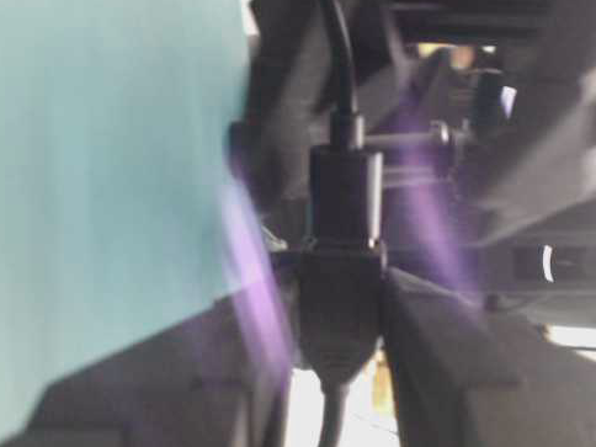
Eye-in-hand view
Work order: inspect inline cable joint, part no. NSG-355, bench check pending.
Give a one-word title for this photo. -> Connector
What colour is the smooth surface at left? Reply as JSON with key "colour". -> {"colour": "teal"}
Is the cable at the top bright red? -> No, the cable at the top is black.
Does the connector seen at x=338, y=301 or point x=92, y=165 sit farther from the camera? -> point x=92, y=165
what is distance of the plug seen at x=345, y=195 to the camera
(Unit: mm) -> 160
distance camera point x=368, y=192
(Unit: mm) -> 160
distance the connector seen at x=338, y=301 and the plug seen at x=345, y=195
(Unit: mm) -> 22
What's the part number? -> The part number is NSG-355.
